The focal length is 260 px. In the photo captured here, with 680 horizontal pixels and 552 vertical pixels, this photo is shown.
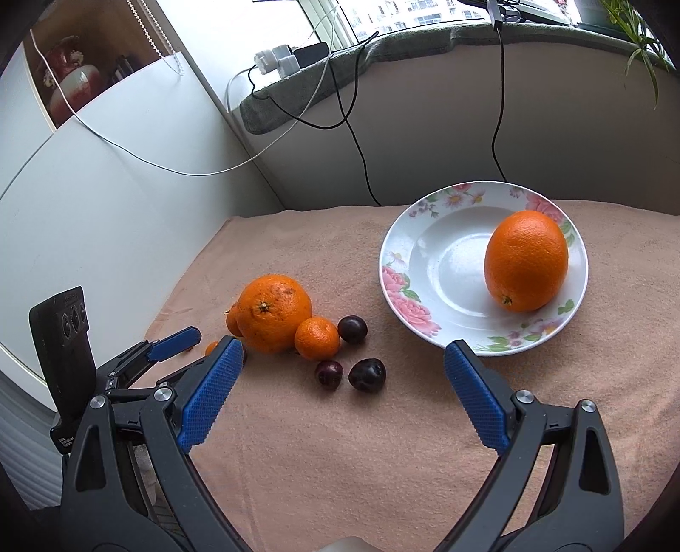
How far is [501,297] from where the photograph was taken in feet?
0.487

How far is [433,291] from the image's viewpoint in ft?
0.681

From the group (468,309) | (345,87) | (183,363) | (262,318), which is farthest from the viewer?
(345,87)

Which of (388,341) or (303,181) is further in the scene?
(303,181)

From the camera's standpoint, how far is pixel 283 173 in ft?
1.781

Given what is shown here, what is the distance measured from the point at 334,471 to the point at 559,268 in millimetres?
205

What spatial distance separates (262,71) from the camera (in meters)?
0.392

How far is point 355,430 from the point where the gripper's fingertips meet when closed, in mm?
90

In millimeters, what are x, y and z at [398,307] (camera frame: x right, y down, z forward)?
(42, 28, 186)

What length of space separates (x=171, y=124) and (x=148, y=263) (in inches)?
10.42

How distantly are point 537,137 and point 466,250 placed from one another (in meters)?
0.250

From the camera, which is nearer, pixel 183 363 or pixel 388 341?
pixel 388 341

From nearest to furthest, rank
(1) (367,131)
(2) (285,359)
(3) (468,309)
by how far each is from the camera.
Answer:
(3) (468,309), (2) (285,359), (1) (367,131)

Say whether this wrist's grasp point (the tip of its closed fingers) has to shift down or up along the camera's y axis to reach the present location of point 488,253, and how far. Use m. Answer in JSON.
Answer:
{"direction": "up", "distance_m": 0.047}

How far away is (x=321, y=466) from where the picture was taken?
151 millimetres

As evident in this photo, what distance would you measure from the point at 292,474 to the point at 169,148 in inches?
20.57

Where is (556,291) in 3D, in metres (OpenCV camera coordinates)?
(0.142, 0.015, 0.129)

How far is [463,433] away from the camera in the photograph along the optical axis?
0.436ft

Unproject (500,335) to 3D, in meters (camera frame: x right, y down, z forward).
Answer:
(0.105, 0.044, 0.146)

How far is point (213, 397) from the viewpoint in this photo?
0.076 m

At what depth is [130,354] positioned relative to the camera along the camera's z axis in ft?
0.590

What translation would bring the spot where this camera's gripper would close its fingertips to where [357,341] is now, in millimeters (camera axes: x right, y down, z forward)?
(12, 23, 77)

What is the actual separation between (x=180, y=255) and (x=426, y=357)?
0.445 m

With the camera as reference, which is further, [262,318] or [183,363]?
[183,363]

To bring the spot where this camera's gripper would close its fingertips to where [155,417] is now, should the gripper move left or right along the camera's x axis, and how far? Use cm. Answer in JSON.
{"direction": "left", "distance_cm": 5.6}

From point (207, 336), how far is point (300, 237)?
0.184 metres

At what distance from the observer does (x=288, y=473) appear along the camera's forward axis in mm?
155
